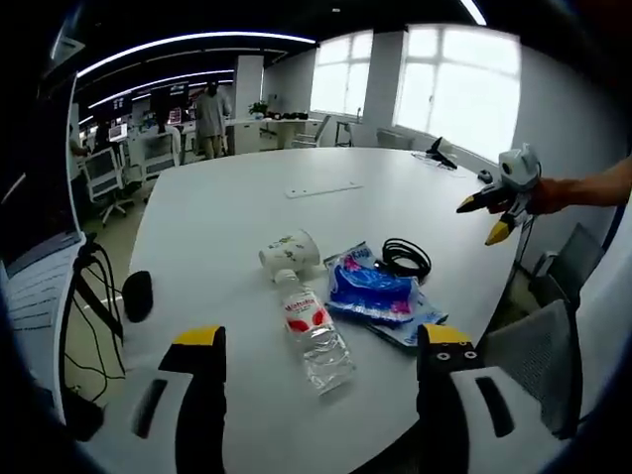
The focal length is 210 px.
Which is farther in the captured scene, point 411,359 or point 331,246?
point 331,246

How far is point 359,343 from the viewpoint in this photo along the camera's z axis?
0.845 ft

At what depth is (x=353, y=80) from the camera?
3.081 metres

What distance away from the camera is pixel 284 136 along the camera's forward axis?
143.08 inches

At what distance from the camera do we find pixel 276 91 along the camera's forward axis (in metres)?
5.277

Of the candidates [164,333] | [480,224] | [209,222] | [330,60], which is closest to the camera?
[164,333]

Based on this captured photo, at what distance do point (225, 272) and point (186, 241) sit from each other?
148 mm

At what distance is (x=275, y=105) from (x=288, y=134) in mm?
3075

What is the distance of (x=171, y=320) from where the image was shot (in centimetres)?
24.6

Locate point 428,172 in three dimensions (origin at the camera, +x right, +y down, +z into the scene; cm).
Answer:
(66.5, -38.8, 107.7)

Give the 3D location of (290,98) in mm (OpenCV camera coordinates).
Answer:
(-734, -3789, 4813)

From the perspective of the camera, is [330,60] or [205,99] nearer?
[205,99]

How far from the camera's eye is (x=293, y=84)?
4533mm

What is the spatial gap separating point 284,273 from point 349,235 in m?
0.211

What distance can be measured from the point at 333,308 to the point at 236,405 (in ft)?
0.616

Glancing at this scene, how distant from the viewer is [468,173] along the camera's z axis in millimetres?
1408

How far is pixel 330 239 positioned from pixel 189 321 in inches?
12.65

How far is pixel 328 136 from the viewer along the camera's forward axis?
372.2cm

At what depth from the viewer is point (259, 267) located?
36.4 cm

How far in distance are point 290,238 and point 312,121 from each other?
3587 millimetres

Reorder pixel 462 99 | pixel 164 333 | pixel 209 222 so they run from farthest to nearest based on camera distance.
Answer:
pixel 462 99 → pixel 209 222 → pixel 164 333

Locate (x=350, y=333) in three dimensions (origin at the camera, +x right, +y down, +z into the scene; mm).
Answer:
(48, 136, 270)

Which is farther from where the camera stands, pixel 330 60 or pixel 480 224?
pixel 330 60
